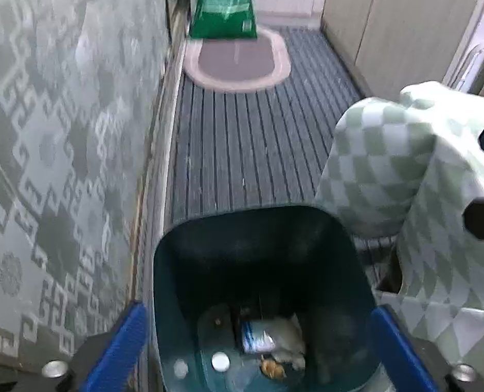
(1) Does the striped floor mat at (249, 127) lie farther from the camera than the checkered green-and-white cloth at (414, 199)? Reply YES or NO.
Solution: YES
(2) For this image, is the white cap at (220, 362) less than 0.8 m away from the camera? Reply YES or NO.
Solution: YES
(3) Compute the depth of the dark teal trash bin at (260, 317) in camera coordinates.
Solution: 0.534 m or so.
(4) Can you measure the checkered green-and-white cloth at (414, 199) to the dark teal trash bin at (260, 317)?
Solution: Approximately 0.364 m.
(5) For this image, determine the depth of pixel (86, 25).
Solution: About 0.283 m.
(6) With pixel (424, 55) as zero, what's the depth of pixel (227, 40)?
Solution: Pixel (227, 40) is 0.570 m farther back.
